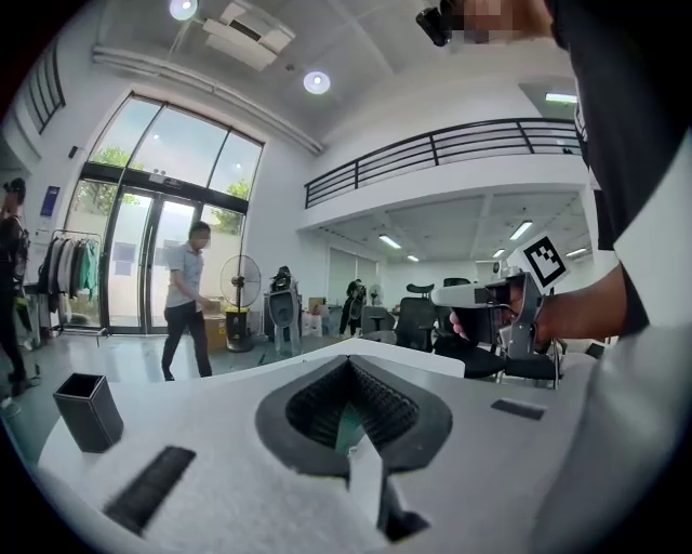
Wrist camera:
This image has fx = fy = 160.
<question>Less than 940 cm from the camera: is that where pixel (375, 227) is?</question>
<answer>yes</answer>
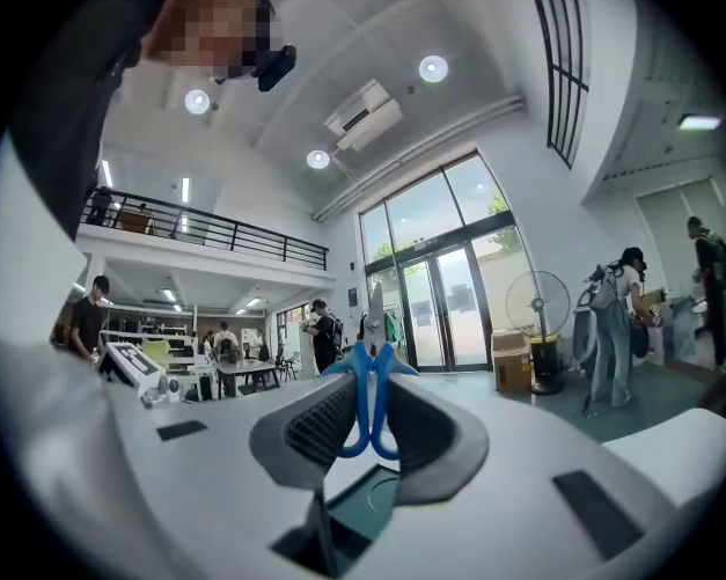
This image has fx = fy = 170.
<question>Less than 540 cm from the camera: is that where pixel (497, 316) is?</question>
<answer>yes</answer>
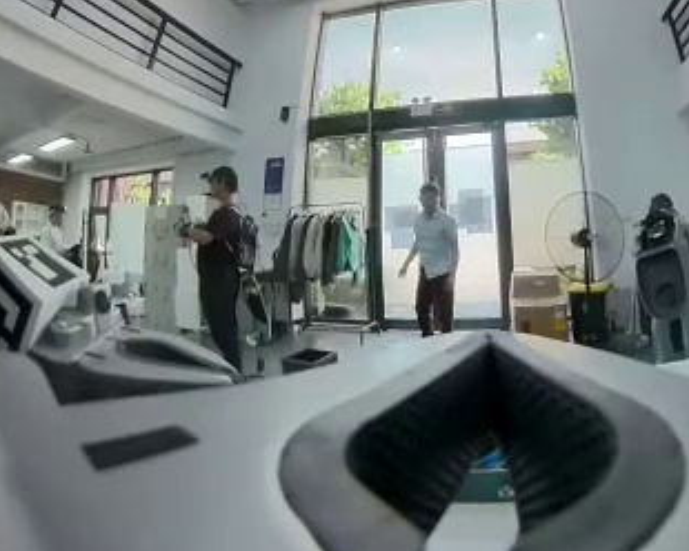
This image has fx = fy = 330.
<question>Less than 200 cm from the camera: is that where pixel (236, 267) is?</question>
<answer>no</answer>
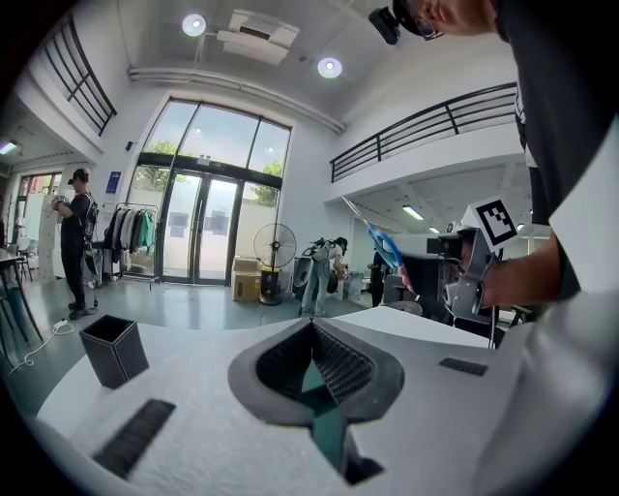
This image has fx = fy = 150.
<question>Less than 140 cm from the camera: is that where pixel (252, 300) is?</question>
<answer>no</answer>
